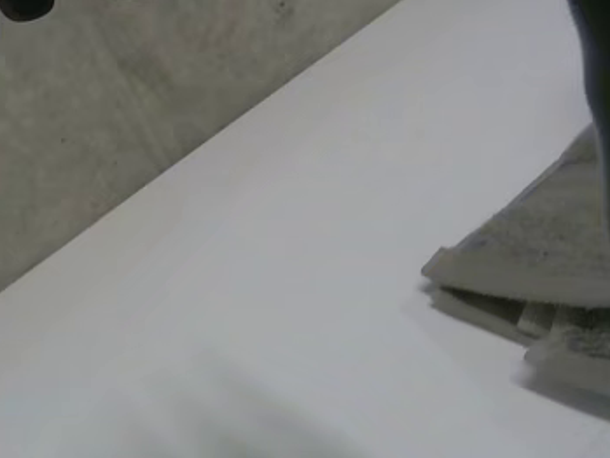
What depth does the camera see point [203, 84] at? Roughly 72.6 centimetres.
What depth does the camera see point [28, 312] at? Roughly 56.5 centimetres.
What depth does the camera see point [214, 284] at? Roughly 46.1 centimetres.
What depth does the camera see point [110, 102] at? Roughly 67.2 centimetres.
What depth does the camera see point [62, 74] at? Roughly 64.0 centimetres.
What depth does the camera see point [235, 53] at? Roughly 74.2 centimetres.
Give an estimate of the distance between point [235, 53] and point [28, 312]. Around 35.4 centimetres.
